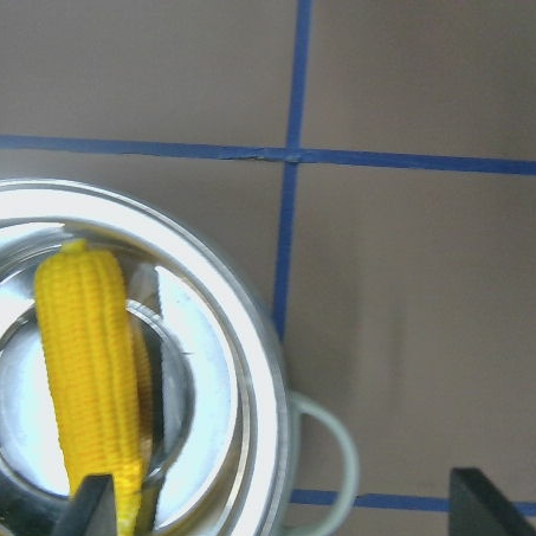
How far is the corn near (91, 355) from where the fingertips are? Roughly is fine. 18 cm
